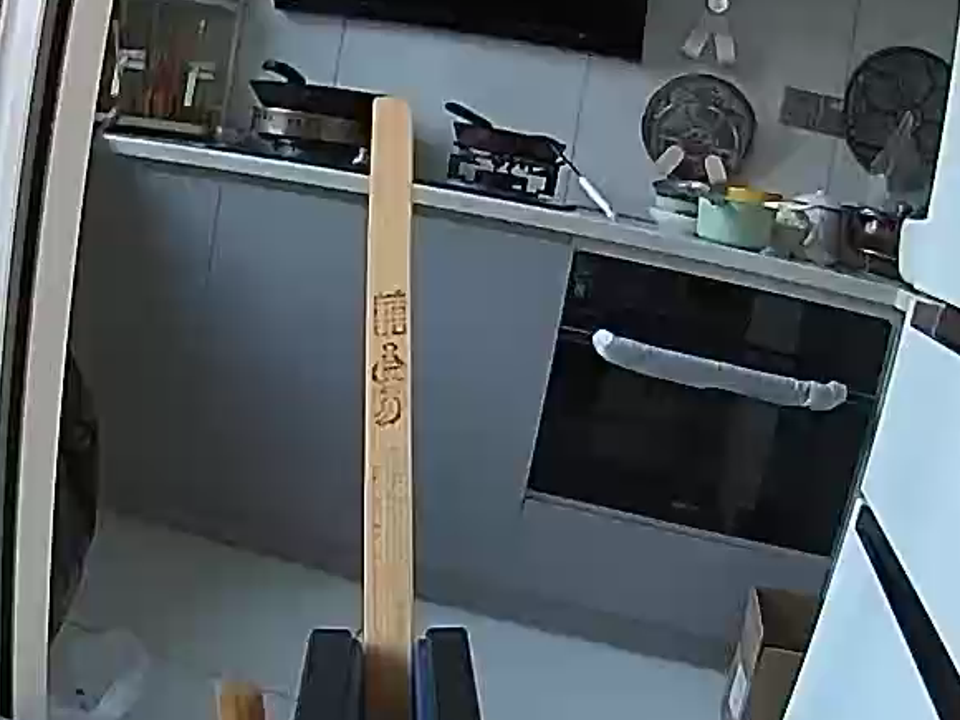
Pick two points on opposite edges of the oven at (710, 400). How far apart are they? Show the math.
Physical size ~ 45.2 cm
Edge pixels: (682, 527), (737, 283)
Apparent size = sqrt((737 - 682)**2 + (527 - 283)**2) = 250 px
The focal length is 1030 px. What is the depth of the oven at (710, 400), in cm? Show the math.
Depth = focal length * physical size / apparent size = 1030 * 45.2 / 250 = 186.2 cm
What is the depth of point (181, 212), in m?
1.945
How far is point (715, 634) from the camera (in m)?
1.834
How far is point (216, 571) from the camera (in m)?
1.935
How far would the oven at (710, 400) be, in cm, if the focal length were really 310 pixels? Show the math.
Depth = focal length * physical size / apparent size = 310 * 45.2 / 250 = 56.0 cm
